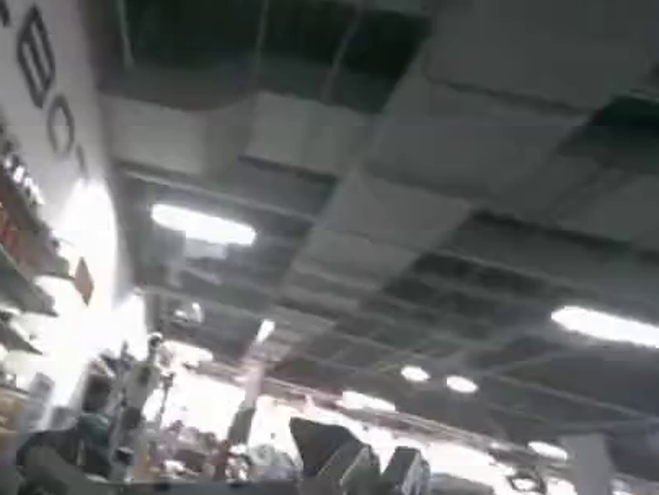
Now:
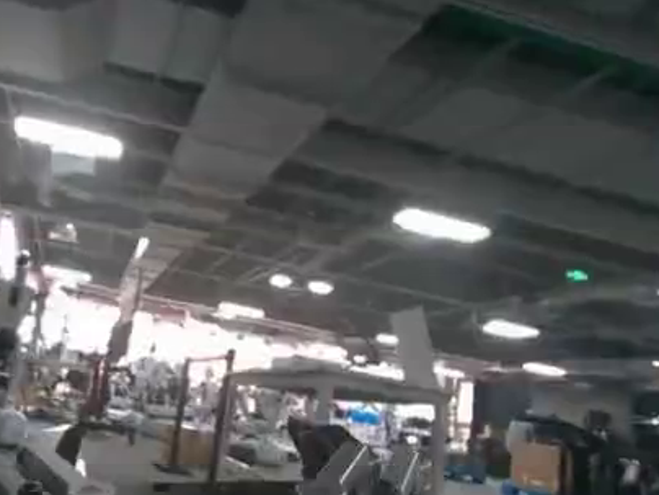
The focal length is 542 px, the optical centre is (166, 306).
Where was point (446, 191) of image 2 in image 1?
[618, 289]
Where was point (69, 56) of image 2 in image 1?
[210, 152]
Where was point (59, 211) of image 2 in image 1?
[187, 292]
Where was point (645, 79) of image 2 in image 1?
out of view
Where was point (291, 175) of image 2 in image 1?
[431, 266]
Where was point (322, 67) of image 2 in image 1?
[469, 162]
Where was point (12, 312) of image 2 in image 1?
[140, 392]
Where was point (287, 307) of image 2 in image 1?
[421, 402]
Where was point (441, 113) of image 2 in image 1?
[610, 205]
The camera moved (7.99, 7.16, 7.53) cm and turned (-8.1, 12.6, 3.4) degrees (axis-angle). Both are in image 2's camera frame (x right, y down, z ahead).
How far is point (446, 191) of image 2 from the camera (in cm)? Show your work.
In image 1: (618, 289)
Lens distortion: too large to triangulate
Depth by eye ≈ 621.8 cm
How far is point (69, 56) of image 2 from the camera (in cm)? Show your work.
In image 1: (210, 152)
Lens distortion: small
Without the rotation = (210, 152) rotated by (8.1, -12.6, -3.4) degrees = (77, 64)
Parallax in x = 77 - 69 = 8 px, too small to triangulate
Depth by eye ≈ 576.0 cm
